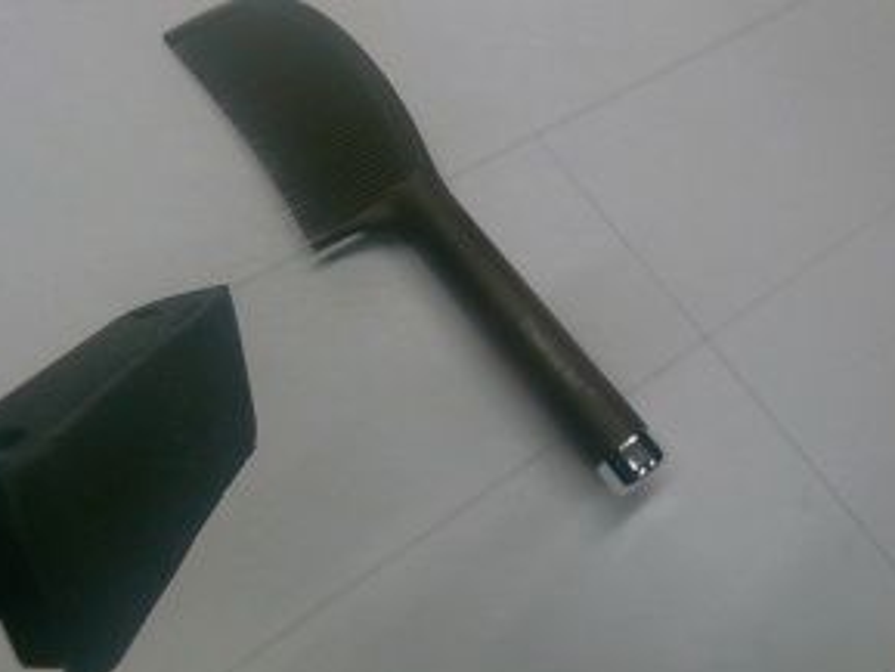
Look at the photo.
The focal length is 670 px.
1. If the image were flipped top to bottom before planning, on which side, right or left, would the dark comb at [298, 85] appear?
Left
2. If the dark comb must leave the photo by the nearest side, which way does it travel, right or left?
Left
